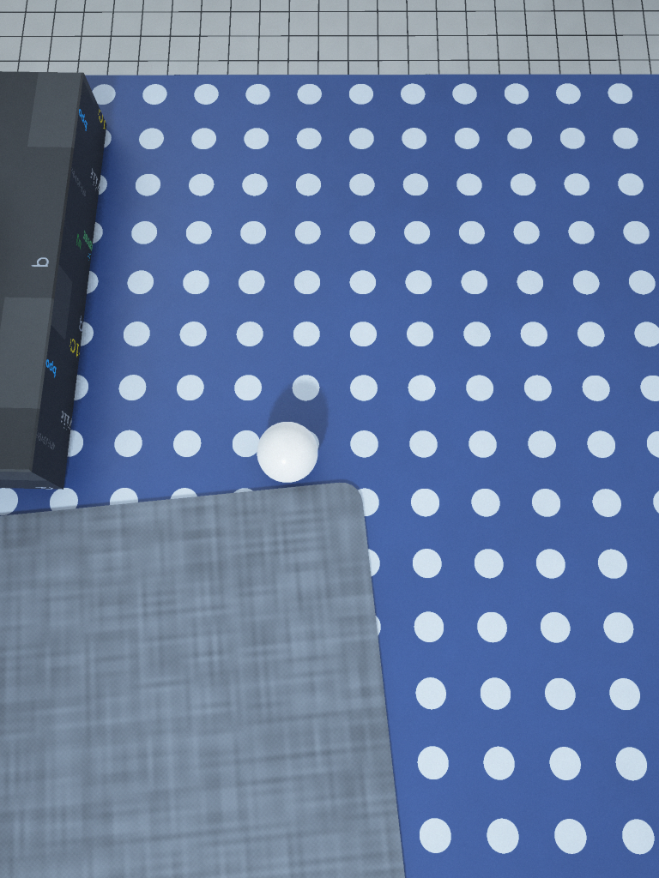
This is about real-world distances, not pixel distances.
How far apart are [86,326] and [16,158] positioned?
0.07 meters

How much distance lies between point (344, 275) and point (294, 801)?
0.22 m

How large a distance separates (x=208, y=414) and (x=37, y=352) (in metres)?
0.07

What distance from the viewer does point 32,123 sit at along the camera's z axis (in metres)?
0.32

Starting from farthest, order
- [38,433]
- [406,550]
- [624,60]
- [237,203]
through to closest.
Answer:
[624,60] > [237,203] > [406,550] > [38,433]

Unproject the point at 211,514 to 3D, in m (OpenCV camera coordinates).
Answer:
(-0.049, 0.031, 0.310)

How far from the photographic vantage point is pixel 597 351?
12.95 inches

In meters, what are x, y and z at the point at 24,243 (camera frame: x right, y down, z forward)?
(-0.125, -0.081, 0.305)

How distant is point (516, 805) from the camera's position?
282 millimetres

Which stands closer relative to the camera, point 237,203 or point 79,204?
point 79,204

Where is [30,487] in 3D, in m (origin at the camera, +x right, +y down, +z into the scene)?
(-0.126, 0.020, 0.311)

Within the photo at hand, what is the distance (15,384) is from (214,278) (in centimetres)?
10.1

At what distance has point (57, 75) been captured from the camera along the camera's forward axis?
0.33 metres

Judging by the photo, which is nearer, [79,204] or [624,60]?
[79,204]

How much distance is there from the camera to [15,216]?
12.12 inches

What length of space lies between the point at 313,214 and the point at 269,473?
13.0cm

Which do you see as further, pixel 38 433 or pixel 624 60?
pixel 624 60

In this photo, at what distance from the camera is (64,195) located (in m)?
0.31

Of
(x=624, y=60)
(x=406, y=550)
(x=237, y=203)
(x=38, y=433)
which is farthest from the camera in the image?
(x=624, y=60)

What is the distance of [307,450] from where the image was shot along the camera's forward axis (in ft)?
0.97

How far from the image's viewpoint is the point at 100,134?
1.153 feet

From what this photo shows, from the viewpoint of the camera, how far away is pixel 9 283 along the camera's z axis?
0.984ft

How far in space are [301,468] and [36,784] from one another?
0.517 ft
